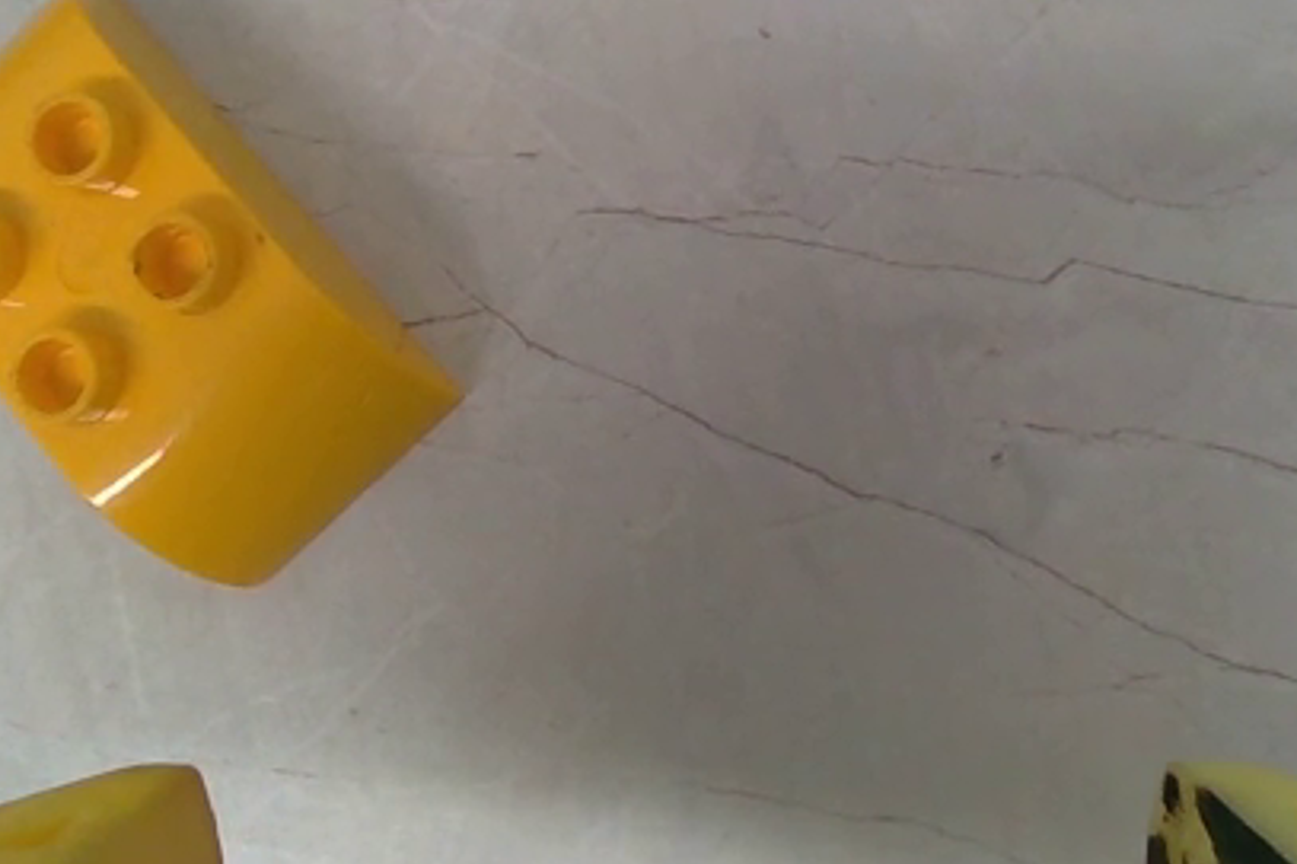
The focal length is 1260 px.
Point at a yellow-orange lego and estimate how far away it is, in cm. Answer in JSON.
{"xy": [199, 355], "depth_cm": 12.0}
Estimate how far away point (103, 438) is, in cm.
12.1
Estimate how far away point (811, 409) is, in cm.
13.2
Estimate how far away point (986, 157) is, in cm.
13.0
